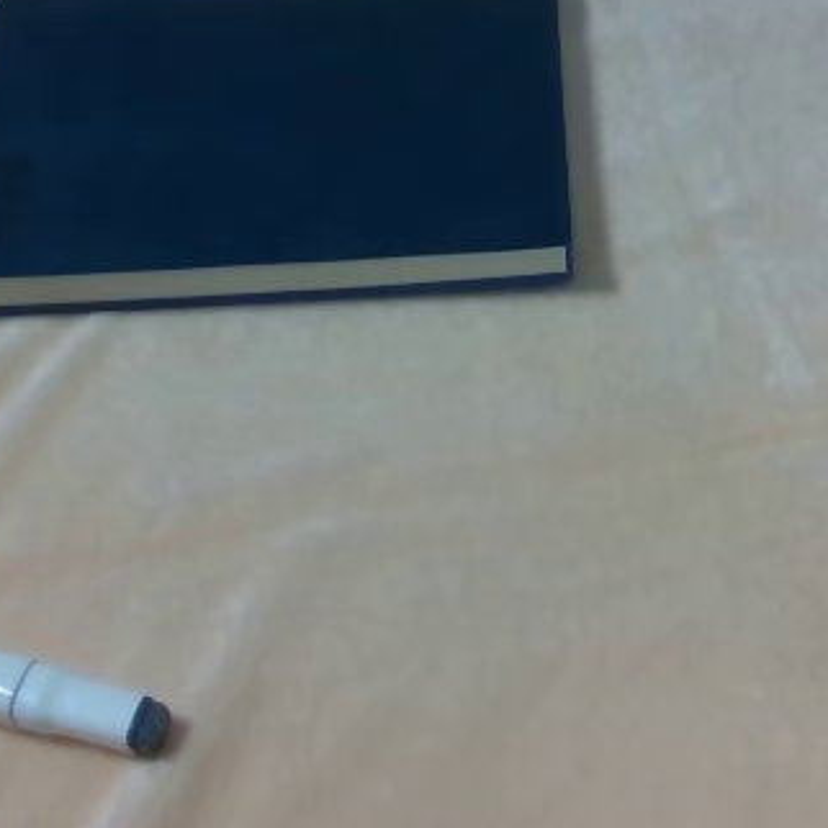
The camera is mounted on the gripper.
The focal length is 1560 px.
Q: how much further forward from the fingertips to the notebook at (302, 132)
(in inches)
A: About 15.8 in.
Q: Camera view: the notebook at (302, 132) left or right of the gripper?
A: I'd say left.
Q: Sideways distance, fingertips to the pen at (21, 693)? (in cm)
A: Should be 9.5 cm left.
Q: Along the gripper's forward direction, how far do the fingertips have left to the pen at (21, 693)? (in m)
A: That'd be 0.223 m.
